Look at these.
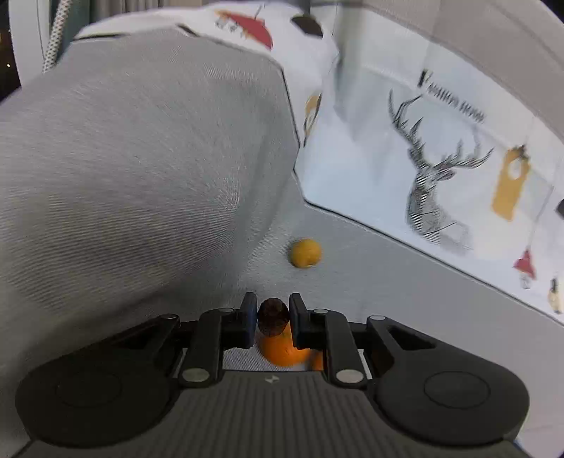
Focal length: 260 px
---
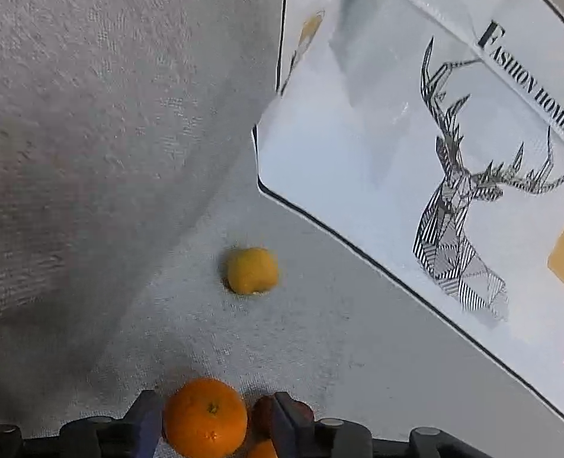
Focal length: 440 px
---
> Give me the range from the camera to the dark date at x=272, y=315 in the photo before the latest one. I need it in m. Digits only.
0.140
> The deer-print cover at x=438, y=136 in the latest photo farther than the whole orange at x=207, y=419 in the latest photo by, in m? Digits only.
0.197
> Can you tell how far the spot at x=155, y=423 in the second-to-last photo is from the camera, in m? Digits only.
0.040
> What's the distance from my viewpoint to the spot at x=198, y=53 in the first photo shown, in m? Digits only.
0.138
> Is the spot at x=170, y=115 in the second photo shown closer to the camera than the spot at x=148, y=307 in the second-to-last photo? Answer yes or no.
No.
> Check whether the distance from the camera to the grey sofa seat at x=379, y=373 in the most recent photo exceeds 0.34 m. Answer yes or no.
No.
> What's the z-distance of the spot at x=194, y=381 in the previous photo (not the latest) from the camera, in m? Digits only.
0.056
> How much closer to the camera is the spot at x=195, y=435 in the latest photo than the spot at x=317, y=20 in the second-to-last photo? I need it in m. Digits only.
0.106
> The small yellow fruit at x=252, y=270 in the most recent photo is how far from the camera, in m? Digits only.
0.238
